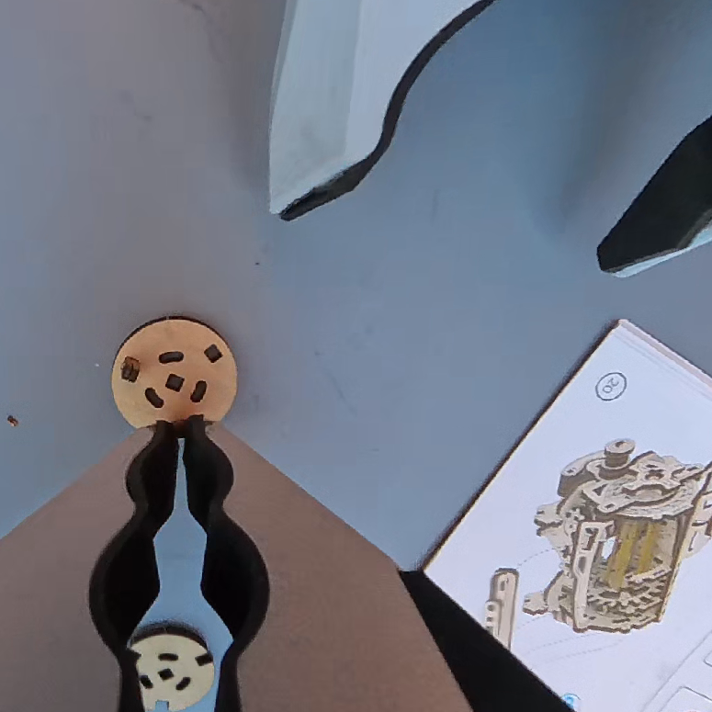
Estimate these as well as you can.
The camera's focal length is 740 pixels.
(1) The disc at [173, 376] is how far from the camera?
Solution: It's 15 cm away.
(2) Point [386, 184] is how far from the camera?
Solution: It's 15 cm away.
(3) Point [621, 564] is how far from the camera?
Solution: It's 19 cm away.
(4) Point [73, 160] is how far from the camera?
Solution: It's 14 cm away.
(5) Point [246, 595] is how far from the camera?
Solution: It's 9 cm away.
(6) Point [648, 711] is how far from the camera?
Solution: It's 21 cm away.
